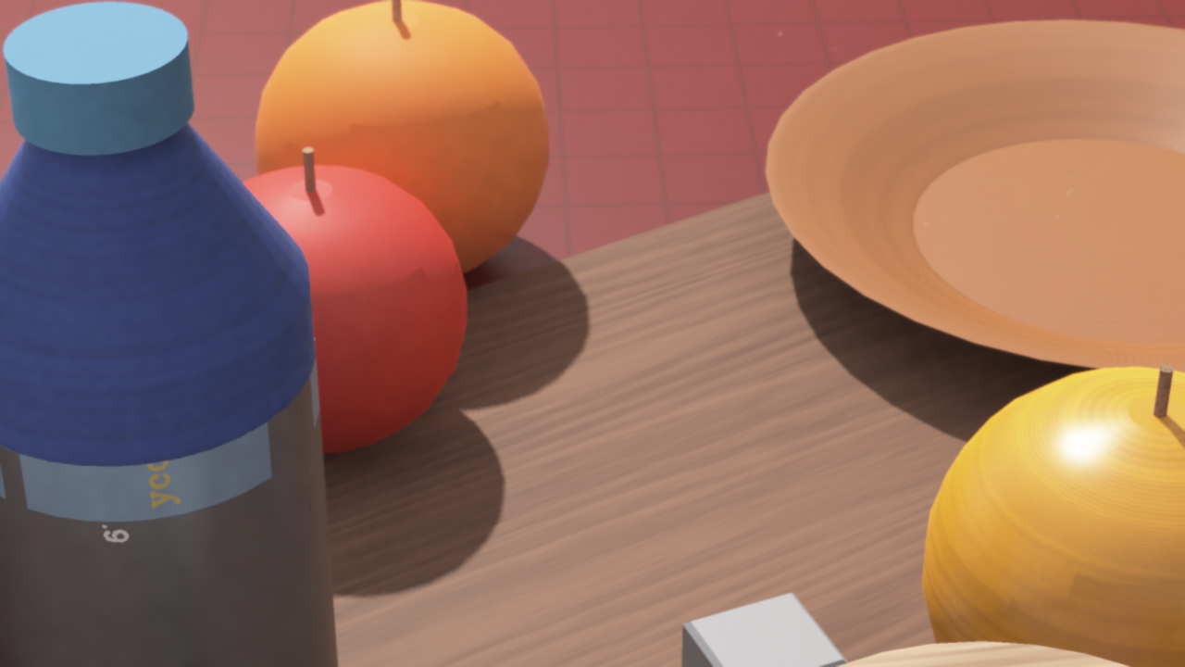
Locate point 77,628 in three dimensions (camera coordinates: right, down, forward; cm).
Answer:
(-9.1, 5.2, 44.3)

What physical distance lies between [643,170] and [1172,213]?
0.143m

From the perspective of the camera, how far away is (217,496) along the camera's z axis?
17.02 inches

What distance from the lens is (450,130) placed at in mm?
604

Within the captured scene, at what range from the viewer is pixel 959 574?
470mm

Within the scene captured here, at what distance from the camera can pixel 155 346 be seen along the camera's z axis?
41.6 cm

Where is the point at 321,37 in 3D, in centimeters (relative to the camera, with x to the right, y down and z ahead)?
(-6.7, -7.3, 62.0)

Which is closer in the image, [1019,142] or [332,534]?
[332,534]

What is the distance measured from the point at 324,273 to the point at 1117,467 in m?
0.182

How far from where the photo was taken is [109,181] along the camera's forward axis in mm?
414

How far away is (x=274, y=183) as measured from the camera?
0.566 m

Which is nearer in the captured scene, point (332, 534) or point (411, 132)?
point (332, 534)

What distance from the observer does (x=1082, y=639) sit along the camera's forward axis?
17.76 inches

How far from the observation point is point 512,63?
62.4cm

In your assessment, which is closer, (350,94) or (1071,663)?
(1071,663)

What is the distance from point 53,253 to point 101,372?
0.021 meters

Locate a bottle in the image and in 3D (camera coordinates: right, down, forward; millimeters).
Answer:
[149, 373], at (-73, 7, 415)

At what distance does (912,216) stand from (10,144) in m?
0.253
